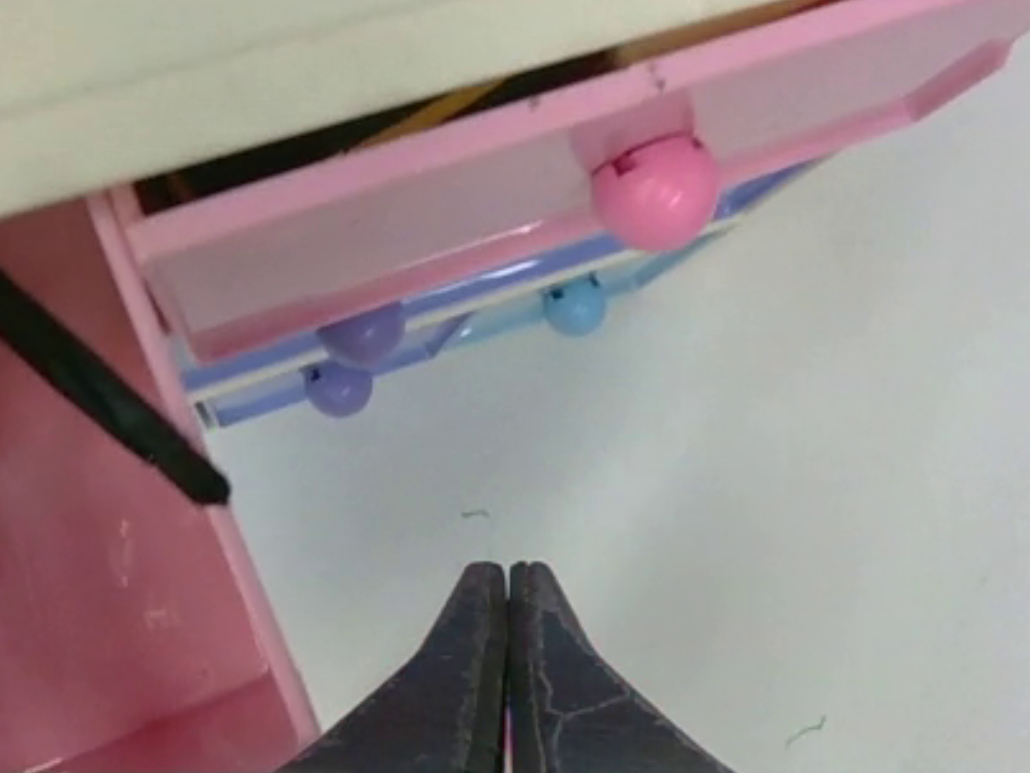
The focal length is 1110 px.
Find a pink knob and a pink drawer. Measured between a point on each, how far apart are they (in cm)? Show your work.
Pink knob: at (653, 187), depth ≈ 16.0 cm
Pink drawer: at (878, 44), depth ≈ 14.3 cm
Offset in the image plane ≈ 3.1 cm
Depth offset = 16.0 − 14.3 = 1.7 cm
Total distance = √(offset in the image plane² + depth offset²) = √(3.1² + 1.7²) = 3.5 cm
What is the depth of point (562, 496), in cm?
36.3
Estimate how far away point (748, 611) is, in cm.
37.4
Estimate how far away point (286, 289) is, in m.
0.15
